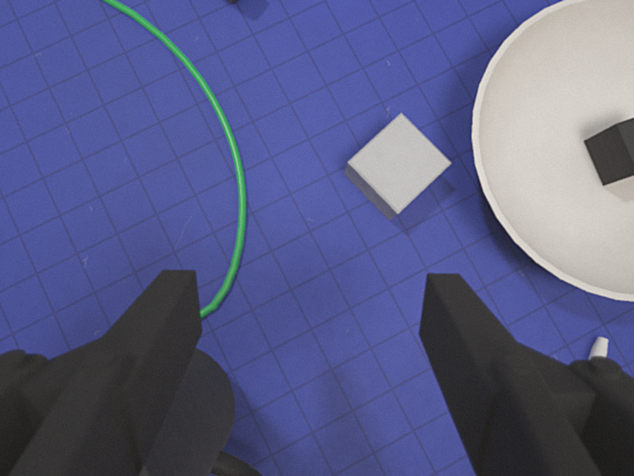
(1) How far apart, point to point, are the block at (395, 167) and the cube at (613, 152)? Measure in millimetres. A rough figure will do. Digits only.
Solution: 113
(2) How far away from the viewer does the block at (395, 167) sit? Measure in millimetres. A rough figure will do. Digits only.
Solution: 202
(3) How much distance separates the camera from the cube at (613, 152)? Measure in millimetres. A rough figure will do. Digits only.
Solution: 208
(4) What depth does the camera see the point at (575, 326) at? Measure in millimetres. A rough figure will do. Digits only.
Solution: 218
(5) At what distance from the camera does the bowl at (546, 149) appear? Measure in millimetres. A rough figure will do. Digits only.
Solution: 225
